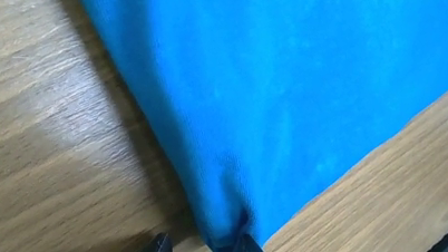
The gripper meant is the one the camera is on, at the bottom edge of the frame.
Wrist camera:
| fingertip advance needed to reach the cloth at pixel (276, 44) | 4.4 cm. |
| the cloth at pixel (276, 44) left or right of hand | Right. |
